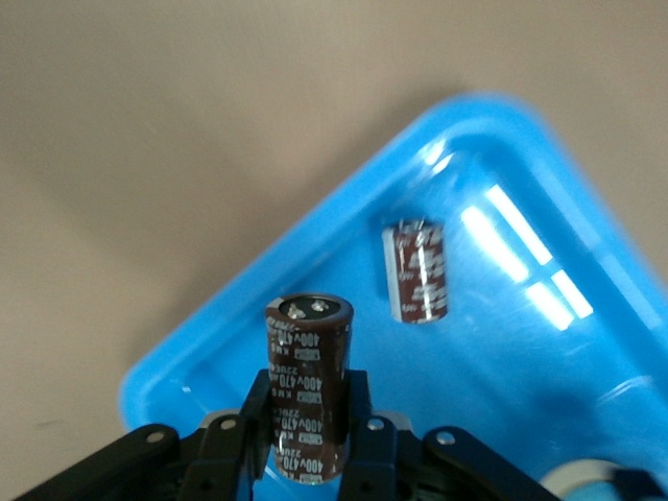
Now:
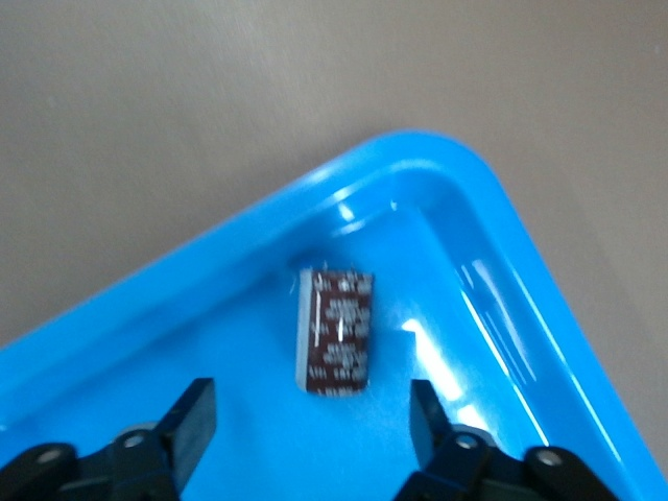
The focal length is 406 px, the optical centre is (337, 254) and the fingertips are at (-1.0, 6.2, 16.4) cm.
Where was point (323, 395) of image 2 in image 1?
[416, 322]
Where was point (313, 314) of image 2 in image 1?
[399, 266]
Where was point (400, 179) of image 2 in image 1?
[457, 139]
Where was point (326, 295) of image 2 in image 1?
[406, 251]
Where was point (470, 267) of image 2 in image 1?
[524, 194]
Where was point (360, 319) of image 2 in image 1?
[437, 264]
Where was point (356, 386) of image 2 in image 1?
[440, 314]
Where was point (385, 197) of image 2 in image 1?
[445, 153]
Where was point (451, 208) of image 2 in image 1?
[502, 152]
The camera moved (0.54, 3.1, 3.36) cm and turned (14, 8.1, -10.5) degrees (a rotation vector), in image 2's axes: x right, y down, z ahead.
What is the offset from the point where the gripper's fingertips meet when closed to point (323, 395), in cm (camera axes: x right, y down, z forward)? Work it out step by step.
In image 1: (416, 322)
Lens distortion: small
Corrected for the turn = (416, 322) rotated by (-14, -8.1, 10.5) degrees = (338, 437)
Disparity in y = 437 - 395 = 42 px
Pixels from centre = 437 - 254 = 183 px
Depth = (focal length * move down - pixels from centre * move ahead) / disparity = (406 * 3.1 - 183 * 3.36) / 42 = (1258.6 - 614.88) / 42 = 643.72 / 42 = 15.3 cm
Right of the camera = (x - centre x) * depth / focal length = (323 - 337) * 15.3 / 406 = -0.5 cm
Down from the camera = (y - centre y) * depth / focal length = (395 - 254) * 15.3 / 406 = 5.3 cm
From the fingertips = (right, down, depth) - fingertips = (-0.5, 5.3, 15.3) - (-1.0, 6.2, 16.4) = (0.5, -0.9, -1.1) cm
Would closing now pinch that exact spot? yes
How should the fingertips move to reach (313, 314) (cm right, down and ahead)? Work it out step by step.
In image 1: (399, 266)
Lens distortion: small
Corrected for the turn = (399, 266) rotated by (-14, -8.1, 10.5) degrees = (330, 373)
Disparity in y = 373 - 314 = 59 px
Pixels from centre = 373 - 254 = 119 px
Depth = (focal length * move down - pixels from centre * move ahead) / disparity = (406 * 3.1 - 119 * 3.36) / 59 = (1258.6 - 399.84) / 59 = 858.76 / 59 = 14.6 cm
Right of the camera = (x - centre x) * depth / focal length = (313 - 337) * 14.6 / 406 = -0.9 cm
Down from the camera = (y - centre y) * depth / focal length = (314 - 254) * 14.6 / 406 = 2.2 cm
From the fingertips = (right, down, depth) - fingertips = (-0.9, 2.2, 14.6) - (-1.0, 6.2, 16.4) = (0.1, -4.0, -1.8) cm
Would closing now pinch that exact spot? no
